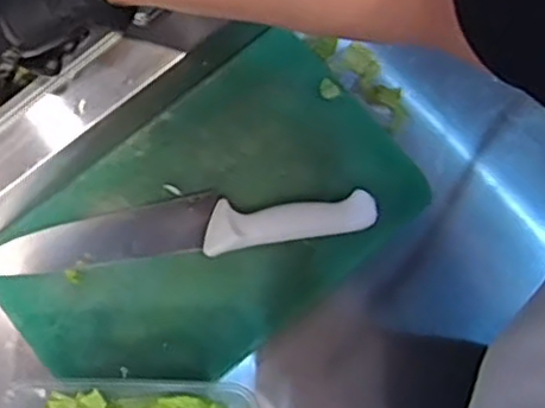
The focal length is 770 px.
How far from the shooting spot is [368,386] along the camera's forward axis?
2.111 feet

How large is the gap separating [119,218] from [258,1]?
244 mm

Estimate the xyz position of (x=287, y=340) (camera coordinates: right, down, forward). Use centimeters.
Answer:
(1.3, 11.2, 63.4)

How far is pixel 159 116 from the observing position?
0.64 metres

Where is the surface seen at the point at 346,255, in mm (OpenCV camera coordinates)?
(61, 43, 643)

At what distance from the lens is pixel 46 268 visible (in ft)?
2.00

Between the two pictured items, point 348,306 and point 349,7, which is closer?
point 349,7

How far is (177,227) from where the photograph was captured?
617 millimetres

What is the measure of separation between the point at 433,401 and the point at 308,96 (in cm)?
27.5

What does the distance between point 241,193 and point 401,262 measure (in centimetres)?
14.7

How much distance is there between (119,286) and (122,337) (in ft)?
0.13

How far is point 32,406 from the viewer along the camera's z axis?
500 mm

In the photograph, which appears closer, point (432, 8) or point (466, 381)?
point (432, 8)

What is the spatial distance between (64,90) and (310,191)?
0.702ft

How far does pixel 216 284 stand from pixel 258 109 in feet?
0.50

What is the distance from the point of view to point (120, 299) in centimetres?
60.8

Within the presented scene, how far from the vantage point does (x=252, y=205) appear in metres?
0.64

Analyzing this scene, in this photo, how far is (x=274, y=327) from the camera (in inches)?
24.54

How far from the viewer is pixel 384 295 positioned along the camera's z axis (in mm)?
650

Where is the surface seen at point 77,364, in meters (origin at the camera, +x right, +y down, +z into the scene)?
(-0.152, 0.125, 0.596)
